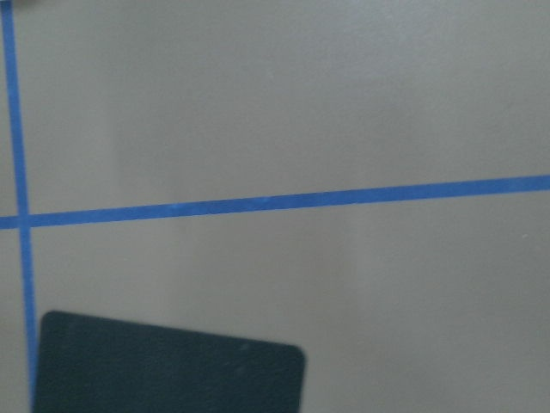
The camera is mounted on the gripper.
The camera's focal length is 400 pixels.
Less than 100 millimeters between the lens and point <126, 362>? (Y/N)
N.
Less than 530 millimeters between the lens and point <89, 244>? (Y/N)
Y.
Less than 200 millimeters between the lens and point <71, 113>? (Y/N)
N.
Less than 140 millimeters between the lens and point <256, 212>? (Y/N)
N.
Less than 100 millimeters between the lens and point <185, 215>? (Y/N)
N.
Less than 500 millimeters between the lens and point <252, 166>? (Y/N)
Y.
